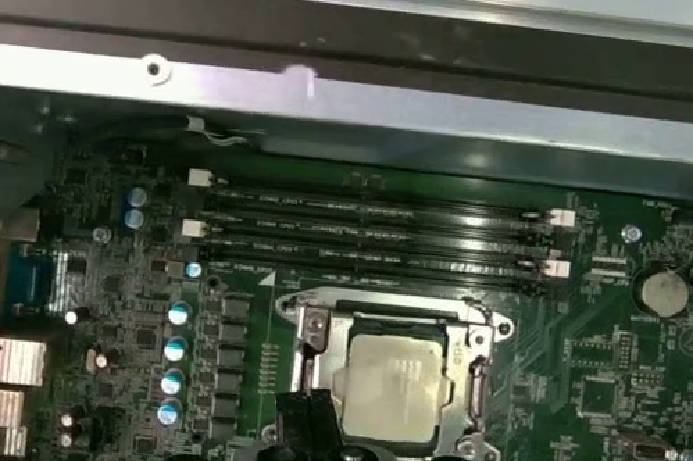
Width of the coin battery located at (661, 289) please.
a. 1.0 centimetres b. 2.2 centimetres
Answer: b
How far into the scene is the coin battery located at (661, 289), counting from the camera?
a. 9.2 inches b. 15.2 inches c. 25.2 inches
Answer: a
